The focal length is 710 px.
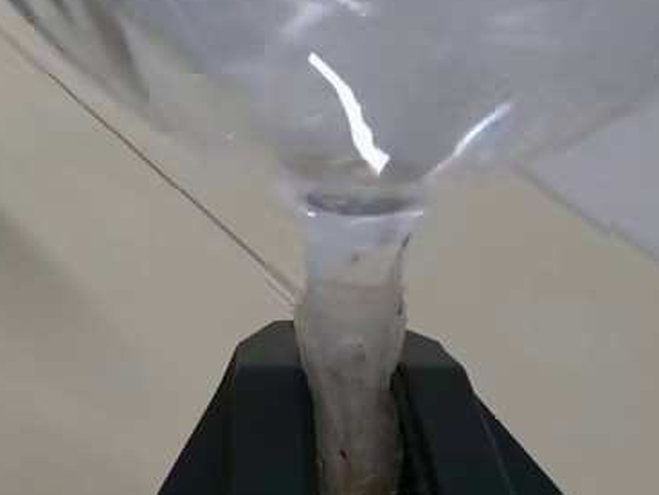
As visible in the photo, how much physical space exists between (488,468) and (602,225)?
0.476 m

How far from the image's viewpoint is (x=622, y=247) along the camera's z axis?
505 mm

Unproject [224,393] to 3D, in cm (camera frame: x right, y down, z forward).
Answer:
(-1.1, 1.6, 7.5)

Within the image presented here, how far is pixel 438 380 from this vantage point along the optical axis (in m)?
0.075

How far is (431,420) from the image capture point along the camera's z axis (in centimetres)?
7.0

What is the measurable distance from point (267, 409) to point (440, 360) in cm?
2.0

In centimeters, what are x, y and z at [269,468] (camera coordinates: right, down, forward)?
(-0.5, 2.0, 6.3)

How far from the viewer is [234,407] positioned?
0.228 feet

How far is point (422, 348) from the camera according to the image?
81 millimetres

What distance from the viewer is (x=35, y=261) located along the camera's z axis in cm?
26.8

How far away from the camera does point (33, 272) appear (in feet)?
0.859

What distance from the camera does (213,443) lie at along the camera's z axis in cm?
6.8

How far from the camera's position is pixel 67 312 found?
251mm

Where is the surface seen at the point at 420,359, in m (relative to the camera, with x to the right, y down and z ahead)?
(0.010, 0.012, 0.078)
